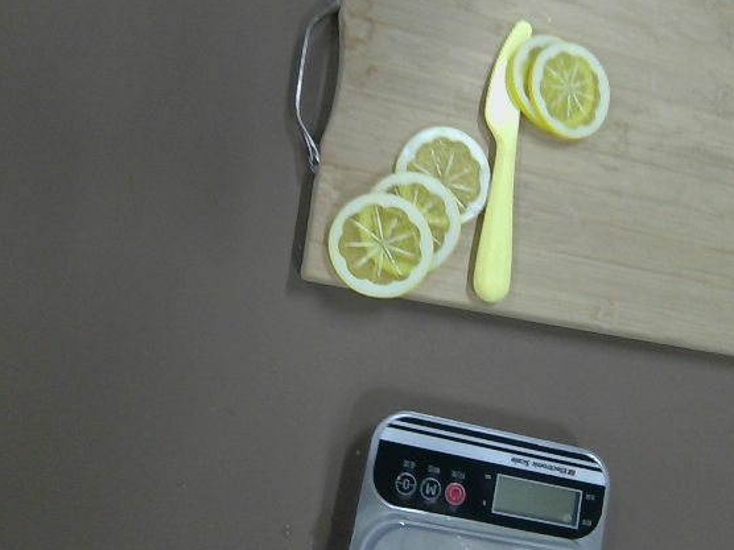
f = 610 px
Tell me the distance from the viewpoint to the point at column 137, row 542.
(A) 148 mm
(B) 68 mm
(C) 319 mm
(C)
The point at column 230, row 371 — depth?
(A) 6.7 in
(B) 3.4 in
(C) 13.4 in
(C)
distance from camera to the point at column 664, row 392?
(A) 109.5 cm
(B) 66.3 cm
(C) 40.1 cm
(C)
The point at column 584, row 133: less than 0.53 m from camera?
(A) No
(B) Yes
(B)
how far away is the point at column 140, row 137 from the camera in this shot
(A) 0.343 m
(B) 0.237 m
(A)
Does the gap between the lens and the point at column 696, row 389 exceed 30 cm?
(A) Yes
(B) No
(A)
